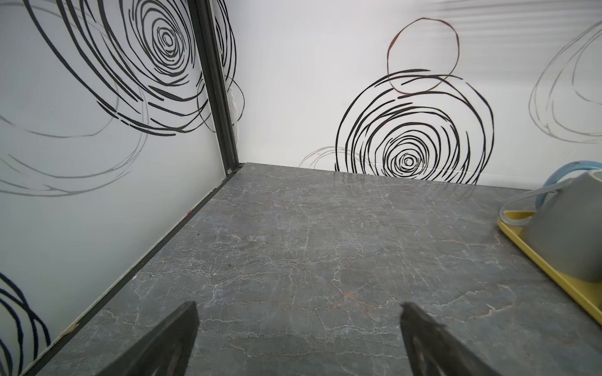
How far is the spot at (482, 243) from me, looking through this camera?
Approximately 297 mm.

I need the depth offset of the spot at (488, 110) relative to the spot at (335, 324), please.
Approximately 190 mm.

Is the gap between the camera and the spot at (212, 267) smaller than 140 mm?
No.

